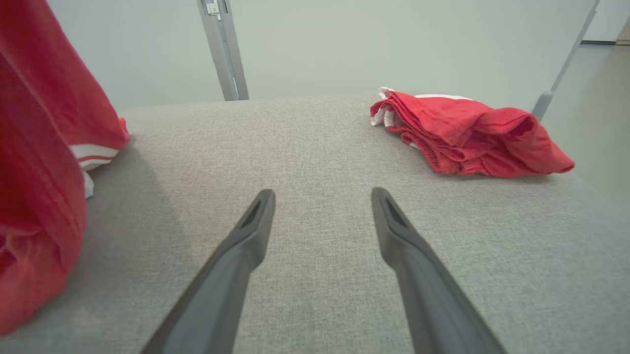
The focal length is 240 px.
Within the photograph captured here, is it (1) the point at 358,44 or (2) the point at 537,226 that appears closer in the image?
(2) the point at 537,226

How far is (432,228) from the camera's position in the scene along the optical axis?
19.1 cm

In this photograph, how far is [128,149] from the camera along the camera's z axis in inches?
10.84

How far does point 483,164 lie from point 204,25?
2.179ft

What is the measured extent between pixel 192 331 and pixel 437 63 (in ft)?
2.62

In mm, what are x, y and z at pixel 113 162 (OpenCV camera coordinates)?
(-219, -16, 257)

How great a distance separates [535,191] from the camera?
22.6 cm

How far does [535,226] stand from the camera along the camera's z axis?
194 mm

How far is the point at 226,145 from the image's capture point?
277 mm

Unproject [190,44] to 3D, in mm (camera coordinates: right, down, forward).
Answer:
(-315, -336, 602)

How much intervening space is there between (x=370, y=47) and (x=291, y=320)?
2.204 ft

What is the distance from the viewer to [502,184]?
231 millimetres

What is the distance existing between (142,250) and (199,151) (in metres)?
0.12

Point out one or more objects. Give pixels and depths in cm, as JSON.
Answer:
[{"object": "grey metal post", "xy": [224, 49], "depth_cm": 62.1}, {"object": "plain pale wall", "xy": [393, 44], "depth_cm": 63.3}]

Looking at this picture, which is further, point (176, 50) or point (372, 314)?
point (176, 50)

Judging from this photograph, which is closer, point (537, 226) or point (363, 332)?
point (363, 332)

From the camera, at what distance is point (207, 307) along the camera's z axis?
60 millimetres

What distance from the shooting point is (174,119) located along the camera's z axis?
13.32 inches
